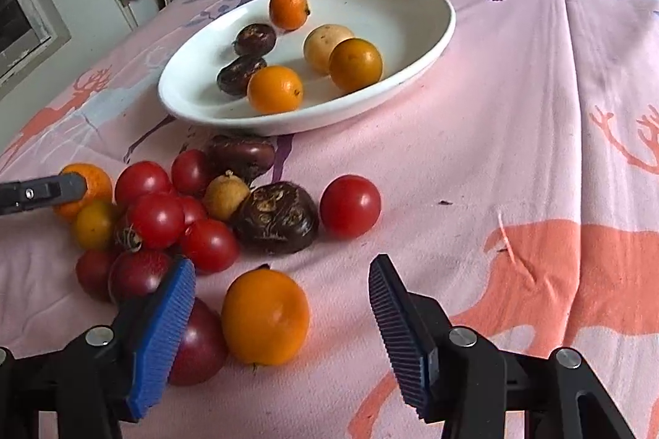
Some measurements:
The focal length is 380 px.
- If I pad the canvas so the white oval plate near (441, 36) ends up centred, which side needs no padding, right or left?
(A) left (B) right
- A
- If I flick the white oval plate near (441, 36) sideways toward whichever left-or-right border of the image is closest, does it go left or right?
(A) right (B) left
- A
